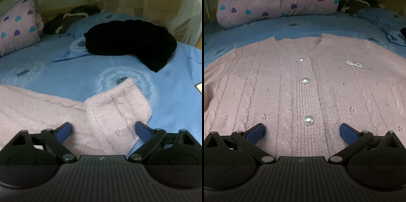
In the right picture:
Q1. Depth reading at the spot at (396, 77)?
A1. ~7.8 inches

Q2. At what distance from the camera does the blue bed sheet seen at (286, 26) appear?
A2. ~18.5 inches

Q3. How far from the camera would you say the pink knitted cardigan seen at (274, 86) is?
A3. ~7.5 inches

